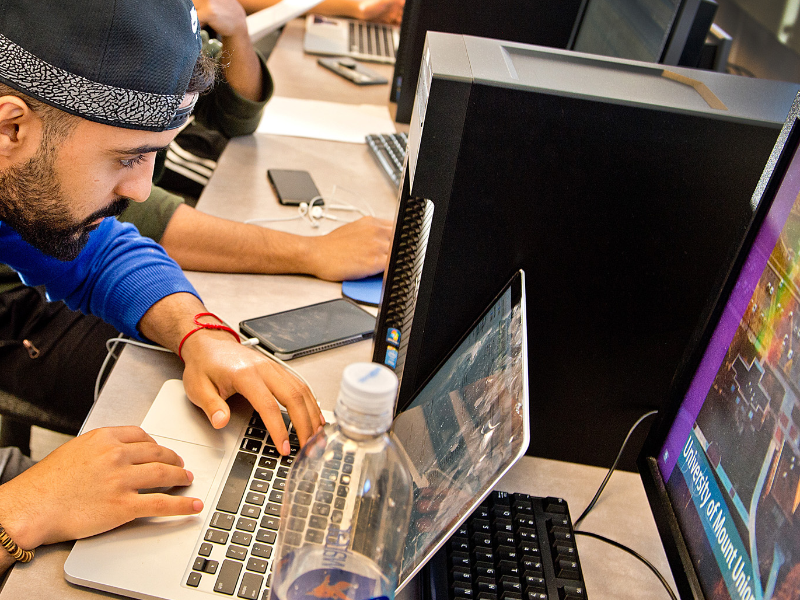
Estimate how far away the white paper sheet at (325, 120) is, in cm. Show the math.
Opposite edges: (263, 114), (395, 126)
Physical span parallel to the image plane ≈ 25.3 cm
Span in pixels = sqrt((395 - 263)^2 + (126 - 114)^2) = 133 px
Focal length ≈ 1000 px
Distance = focal length * physical span / span in pixels = 1000 * 25.3 / 133 = 190.2 cm
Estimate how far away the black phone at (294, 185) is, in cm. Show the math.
Opposite edges: (267, 170), (321, 203)
Physical span parallel to the image plane ≈ 10.0 cm
Span in pixels = sqrt((321 - 267)^2 + (203 - 170)^2) = 63 px
Distance = focal length * physical span / span in pixels = 1000 * 10.0 / 63 = 158.7 cm
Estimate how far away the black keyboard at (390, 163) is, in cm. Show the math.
Opposite edges: (398, 132), (398, 189)
Physical span parallel to the image plane ≈ 9.9 cm
Span in pixels = 189 - 132 = 57 px
Distance = focal length * physical span / span in pixels = 1000 * 9.9 / 57 = 173.7 cm
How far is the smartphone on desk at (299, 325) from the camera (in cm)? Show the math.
Opposite edges: (258, 344), (375, 318)
Physical span parallel to the image plane ≈ 14.5 cm
Span in pixels = sqrt((375 - 258)^2 + (344 - 318)^2) = 120 px
Distance = focal length * physical span / span in pixels = 1000 * 14.5 / 120 = 120.8 cm
